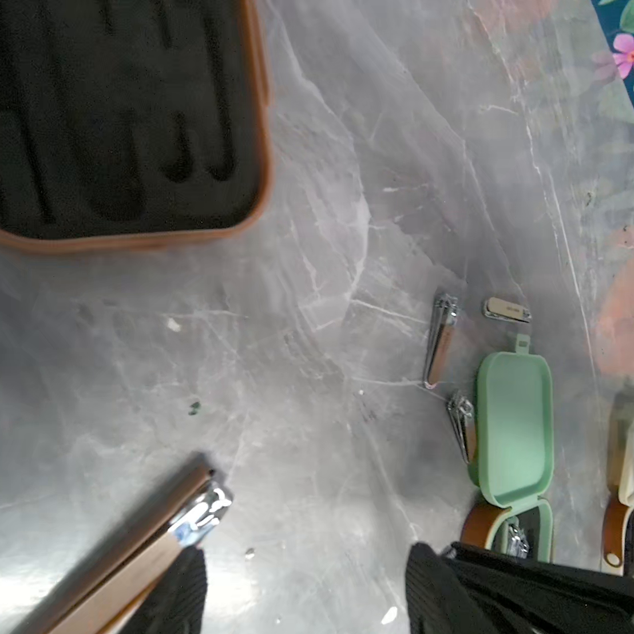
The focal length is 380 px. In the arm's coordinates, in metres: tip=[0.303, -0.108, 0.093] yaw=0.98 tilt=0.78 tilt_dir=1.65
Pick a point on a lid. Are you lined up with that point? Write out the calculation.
Lid: pixel (512, 463)
Going straight down, the gripper lands at: (202, 480)
Offset right in the picture ≈ 0.265 m
Offset up in the picture ≈ -0.045 m (as if seen from straight overhead; perspective puts the point's pixel above the landing spot)
Picture right, in the arm's axes = (cos(yaw), sin(yaw)) = (cos(0.98), sin(0.98)) = (0.557, 0.830)
Picture up, in the arm's axes = (-sin(yaw), cos(yaw)) = (-0.830, 0.557)
Move = offset right × picture right + offset up × picture up = 0.265 × (0.557, 0.830) + (-0.045) × (-0.830, 0.557) = (0.185, 0.195) m
Target = tip + move = (0.303, -0.108) + (0.185, 0.195) = (0.488, 0.087) m
Distance to move = √(0.185² + 0.195²) = 0.269 m
Lined up (within 0.02 m)? 0.269 ≥ 0.02, so no
